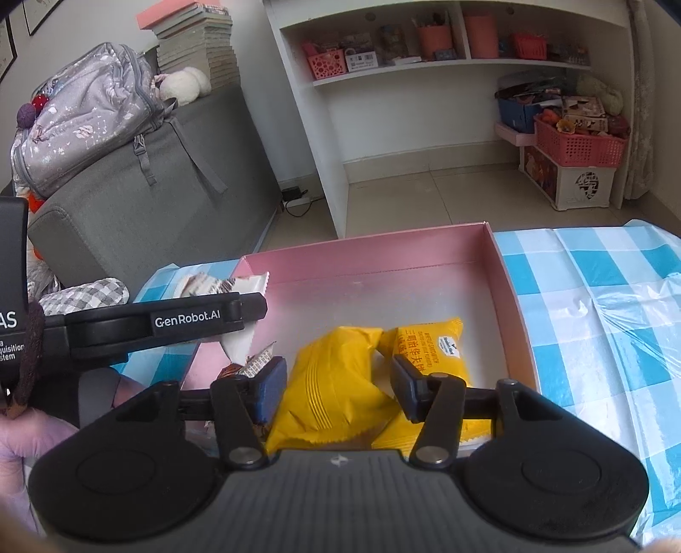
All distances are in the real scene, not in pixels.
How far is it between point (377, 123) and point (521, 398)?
46.29 inches

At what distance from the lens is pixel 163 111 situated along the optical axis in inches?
19.96

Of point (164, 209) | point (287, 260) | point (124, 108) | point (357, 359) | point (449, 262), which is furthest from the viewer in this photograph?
point (164, 209)

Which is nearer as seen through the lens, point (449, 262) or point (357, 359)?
point (357, 359)

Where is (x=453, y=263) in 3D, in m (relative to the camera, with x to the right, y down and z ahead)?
(0.115, -0.025, 0.297)

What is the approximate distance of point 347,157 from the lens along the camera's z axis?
115.4 cm

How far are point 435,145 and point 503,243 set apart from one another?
95.4cm

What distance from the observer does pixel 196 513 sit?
0.038m

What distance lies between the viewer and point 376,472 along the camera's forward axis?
51mm

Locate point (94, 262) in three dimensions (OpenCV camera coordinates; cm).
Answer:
(-38.8, -4.3, 39.7)

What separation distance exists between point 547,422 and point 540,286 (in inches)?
9.41

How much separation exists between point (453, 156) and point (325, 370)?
118.0 centimetres

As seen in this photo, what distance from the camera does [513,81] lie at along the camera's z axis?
82.2 centimetres

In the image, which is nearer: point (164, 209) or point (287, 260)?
point (287, 260)

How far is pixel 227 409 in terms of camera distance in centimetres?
7.5

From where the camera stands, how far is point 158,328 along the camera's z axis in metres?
0.112

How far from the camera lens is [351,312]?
291 millimetres

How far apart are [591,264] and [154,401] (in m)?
0.363

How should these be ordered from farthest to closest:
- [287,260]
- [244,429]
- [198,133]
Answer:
1. [198,133]
2. [287,260]
3. [244,429]

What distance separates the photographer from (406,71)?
2.965ft

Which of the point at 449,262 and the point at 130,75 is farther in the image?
the point at 130,75

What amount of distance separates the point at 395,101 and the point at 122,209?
96.2 cm

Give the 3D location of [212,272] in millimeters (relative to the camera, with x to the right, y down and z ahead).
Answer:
(-168, -22, 404)
